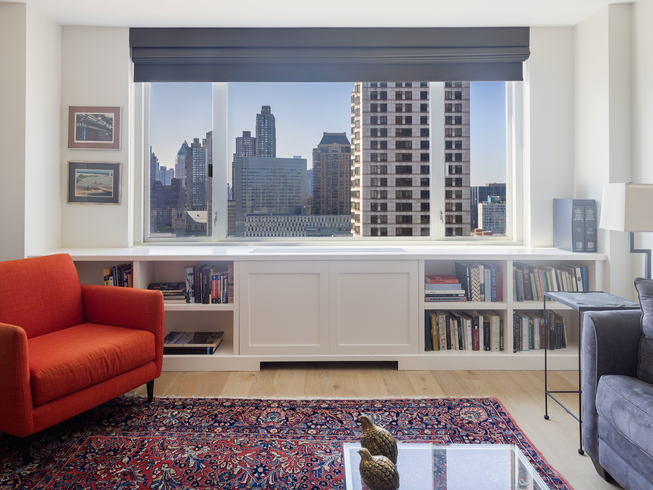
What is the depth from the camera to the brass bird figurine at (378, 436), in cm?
155.5
